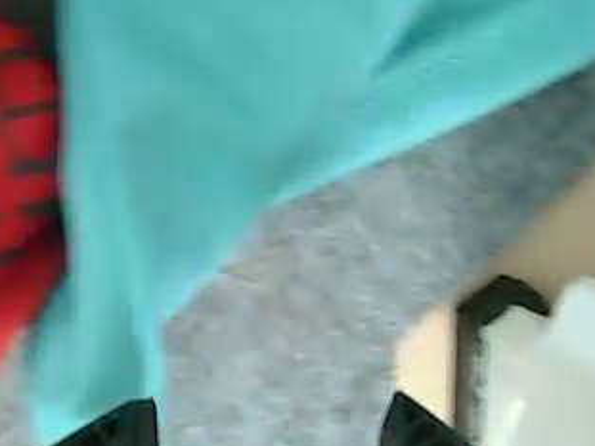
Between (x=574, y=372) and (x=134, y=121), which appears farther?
(x=574, y=372)

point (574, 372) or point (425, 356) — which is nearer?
point (574, 372)

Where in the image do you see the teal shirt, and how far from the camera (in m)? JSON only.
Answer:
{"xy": [364, 6], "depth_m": 0.164}

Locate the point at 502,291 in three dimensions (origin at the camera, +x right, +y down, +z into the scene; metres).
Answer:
(0.046, 0.016, 0.199)

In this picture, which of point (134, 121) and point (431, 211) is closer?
point (134, 121)

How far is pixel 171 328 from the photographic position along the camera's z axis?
173 mm

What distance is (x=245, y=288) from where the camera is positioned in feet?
0.57

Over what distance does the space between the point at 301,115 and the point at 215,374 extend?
0.186 feet

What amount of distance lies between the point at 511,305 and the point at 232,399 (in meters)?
0.07

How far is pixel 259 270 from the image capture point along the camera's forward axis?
0.17 meters

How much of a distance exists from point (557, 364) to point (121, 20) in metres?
0.11

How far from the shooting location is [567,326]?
17.7 cm

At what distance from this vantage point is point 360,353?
7.39 inches

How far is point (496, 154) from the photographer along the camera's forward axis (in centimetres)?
18.2

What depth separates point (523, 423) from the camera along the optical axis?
7.22 inches

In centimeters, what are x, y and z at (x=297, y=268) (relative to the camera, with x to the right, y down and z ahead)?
(0.0, 0.9, 17.6)

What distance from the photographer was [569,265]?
205 millimetres

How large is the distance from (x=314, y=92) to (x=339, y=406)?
7.0 centimetres
